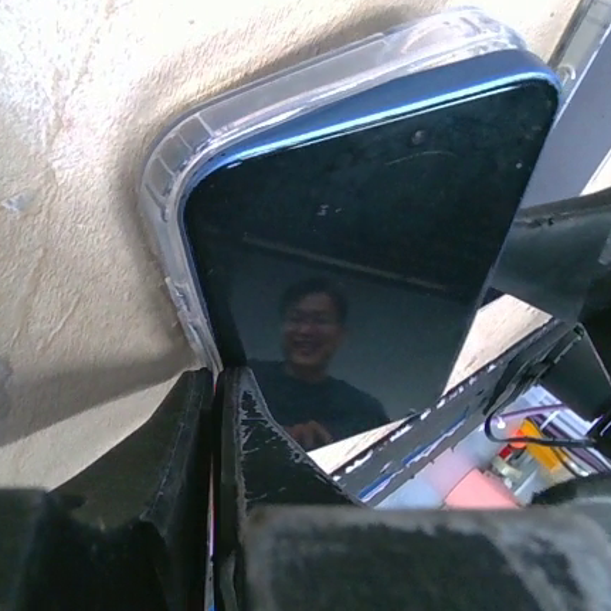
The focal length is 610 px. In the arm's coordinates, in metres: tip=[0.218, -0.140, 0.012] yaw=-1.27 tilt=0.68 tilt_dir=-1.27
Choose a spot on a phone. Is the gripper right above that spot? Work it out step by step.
Phone: at (332, 213)
Spot straight below the gripper: (198, 355)
Error right in the picture ≈ 0.019 m
Error up in the picture ≈ 0.052 m
Picture right, in the arm's axes = (cos(yaw), sin(yaw)) = (cos(-1.27), sin(-1.27)) = (0.296, -0.955)
Picture up, in the arm's axes = (-sin(yaw), cos(yaw)) = (0.955, 0.296)
Move = error right × picture right + error up × picture up = 0.019 × (0.296, -0.955) + 0.052 × (0.955, 0.296) = (0.055, -0.003) m
Target = tip + move = (0.218, -0.140) + (0.055, -0.003) = (0.273, -0.143) m
Length of the move = √(0.055² + (-0.003)²) = 0.055 m
Lined up (within 0.02 m)? 0.055 ≥ 0.02, so no
